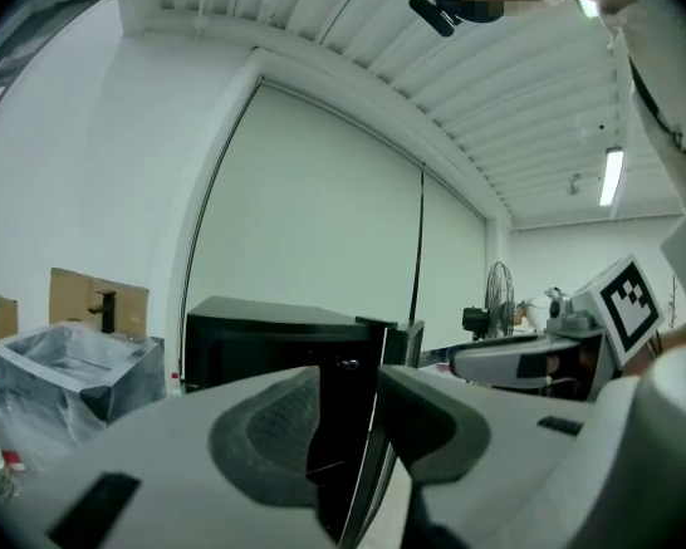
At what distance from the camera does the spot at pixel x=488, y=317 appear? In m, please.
1.001
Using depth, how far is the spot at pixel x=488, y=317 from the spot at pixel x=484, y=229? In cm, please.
241.5
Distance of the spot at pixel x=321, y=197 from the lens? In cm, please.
120.2
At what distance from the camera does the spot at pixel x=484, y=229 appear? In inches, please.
104.7
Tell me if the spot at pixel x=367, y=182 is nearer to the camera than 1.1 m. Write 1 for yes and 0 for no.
0
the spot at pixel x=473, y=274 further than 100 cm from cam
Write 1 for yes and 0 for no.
1
